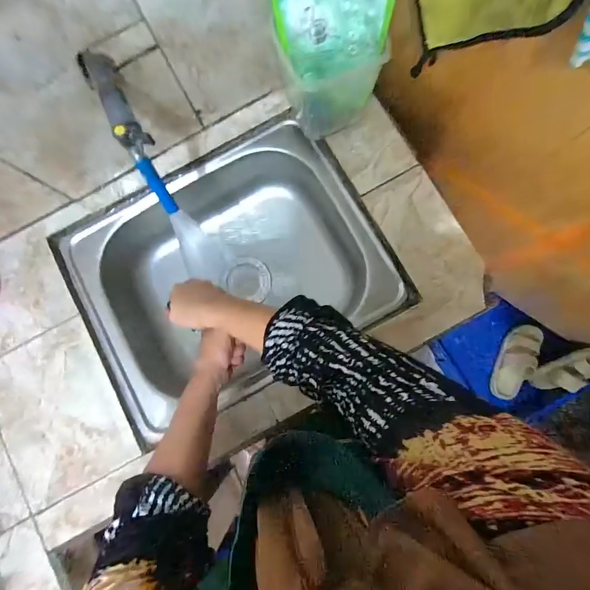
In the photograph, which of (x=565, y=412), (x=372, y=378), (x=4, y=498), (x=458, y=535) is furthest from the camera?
(x=565, y=412)

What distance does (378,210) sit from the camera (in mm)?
563

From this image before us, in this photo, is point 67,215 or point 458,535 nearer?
point 458,535

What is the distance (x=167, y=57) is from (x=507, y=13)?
0.385 m

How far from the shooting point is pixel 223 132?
23.26 inches

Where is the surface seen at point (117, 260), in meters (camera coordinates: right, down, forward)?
(-0.317, -0.061, 0.618)

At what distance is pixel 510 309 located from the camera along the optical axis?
44.87 inches

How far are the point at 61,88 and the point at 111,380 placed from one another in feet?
1.355

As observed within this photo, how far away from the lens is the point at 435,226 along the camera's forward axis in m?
0.554

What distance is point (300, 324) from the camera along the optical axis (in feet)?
1.207

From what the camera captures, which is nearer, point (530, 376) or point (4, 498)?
point (4, 498)

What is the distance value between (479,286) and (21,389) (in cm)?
73.3

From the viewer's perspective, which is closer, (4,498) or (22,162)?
(22,162)

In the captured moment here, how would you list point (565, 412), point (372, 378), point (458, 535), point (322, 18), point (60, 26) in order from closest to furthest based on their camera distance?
point (458, 535)
point (372, 378)
point (60, 26)
point (322, 18)
point (565, 412)

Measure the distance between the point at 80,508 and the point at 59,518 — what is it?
2.9cm

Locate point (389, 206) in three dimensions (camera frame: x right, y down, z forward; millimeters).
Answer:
(155, -144, 565)

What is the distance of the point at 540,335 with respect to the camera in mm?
1100

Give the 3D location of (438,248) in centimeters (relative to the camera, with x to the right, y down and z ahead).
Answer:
(22.8, -7.3, 54.6)

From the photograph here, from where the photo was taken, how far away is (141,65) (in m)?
0.436

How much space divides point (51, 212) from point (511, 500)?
70.0 centimetres

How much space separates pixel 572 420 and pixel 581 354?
207 mm

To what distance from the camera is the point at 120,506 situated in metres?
0.361

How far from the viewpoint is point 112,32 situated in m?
0.382
